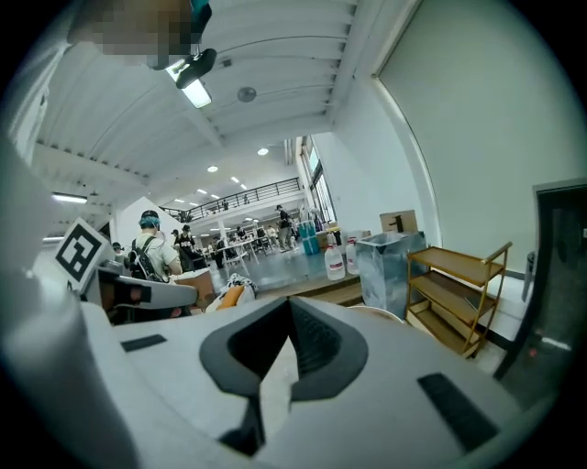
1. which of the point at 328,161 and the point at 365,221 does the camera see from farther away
The point at 328,161.
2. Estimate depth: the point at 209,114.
4.6 ft.
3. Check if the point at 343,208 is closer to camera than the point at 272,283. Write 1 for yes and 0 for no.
0
